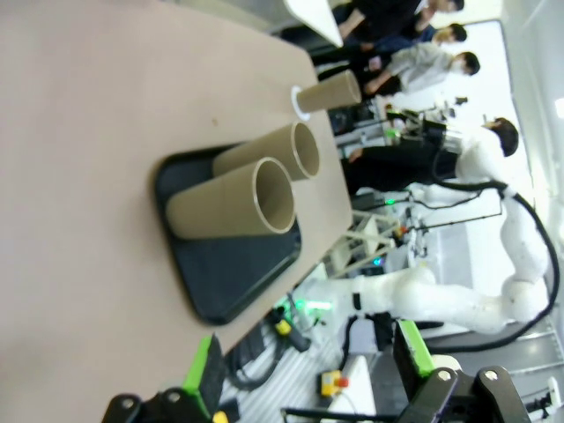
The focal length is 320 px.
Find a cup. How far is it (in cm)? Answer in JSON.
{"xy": [245, 202], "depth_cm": 33.2}
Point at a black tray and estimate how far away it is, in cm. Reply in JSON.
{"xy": [226, 272], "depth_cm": 49.9}
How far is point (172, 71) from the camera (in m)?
0.45
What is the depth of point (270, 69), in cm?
72.9
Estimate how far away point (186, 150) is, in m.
0.47
